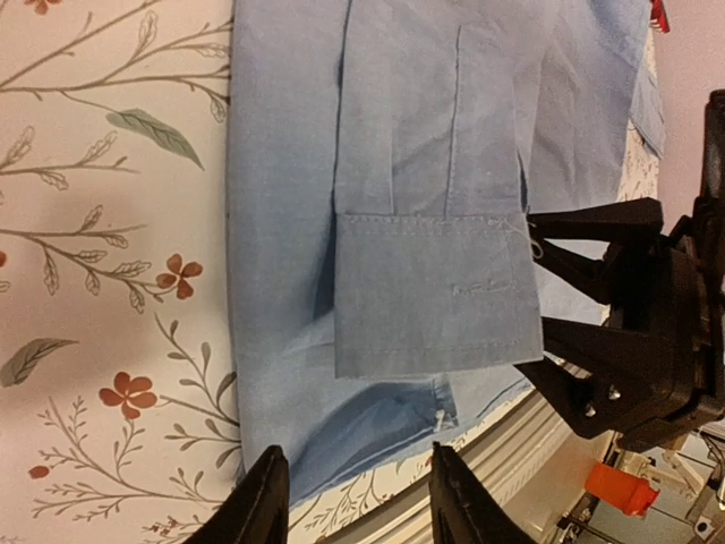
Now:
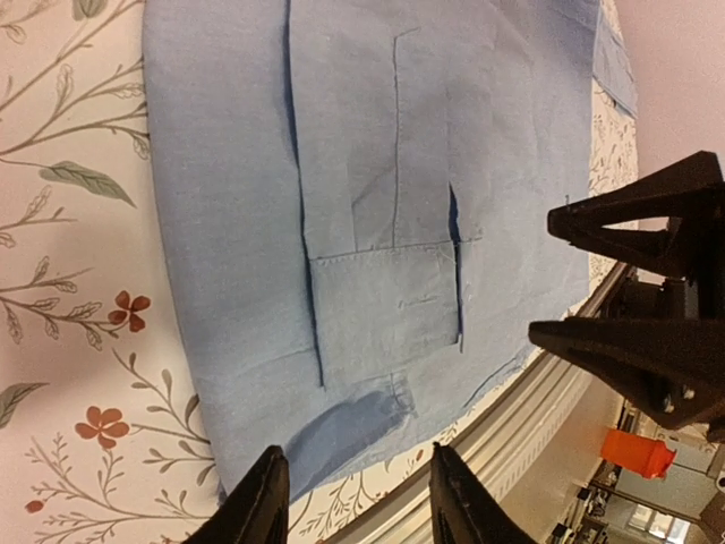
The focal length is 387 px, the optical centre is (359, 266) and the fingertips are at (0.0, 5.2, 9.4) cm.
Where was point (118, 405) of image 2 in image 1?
[150, 374]
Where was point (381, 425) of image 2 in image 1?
[415, 425]
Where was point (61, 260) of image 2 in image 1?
[116, 211]
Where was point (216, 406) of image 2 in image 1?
[255, 385]
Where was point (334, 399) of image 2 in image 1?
[370, 393]
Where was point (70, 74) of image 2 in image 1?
[155, 22]
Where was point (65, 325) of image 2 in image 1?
[108, 282]
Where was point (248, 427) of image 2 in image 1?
[283, 412]
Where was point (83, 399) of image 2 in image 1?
[113, 363]
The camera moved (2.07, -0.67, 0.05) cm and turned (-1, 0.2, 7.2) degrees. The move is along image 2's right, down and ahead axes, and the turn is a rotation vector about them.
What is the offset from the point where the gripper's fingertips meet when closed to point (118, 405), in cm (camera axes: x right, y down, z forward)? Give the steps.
In image 1: (150, 374)
Lens distortion: too large to triangulate
Estimated depth ≈ 11.6 cm
Right of the camera ≈ -8.8 cm
Down from the camera ≈ 5.0 cm
Offset = (right, down, depth) - fingertips = (-8.8, 5.0, 11.6) - (0.0, 5.2, 9.4) = (-8.8, -0.2, 2.2) cm
Would the fingertips close on that exact spot? no
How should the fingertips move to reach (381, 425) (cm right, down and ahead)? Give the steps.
In image 1: (415, 425)
Lens distortion: too large to triangulate
Estimated depth ≈ 18.8 cm
Right of the camera ≈ 1.1 cm
Down from the camera ≈ 8.2 cm
Offset = (right, down, depth) - fingertips = (1.1, 8.2, 18.8) - (0.0, 5.2, 9.4) = (1.1, 3.0, 9.4) cm
Would the fingertips close on that exact spot? no
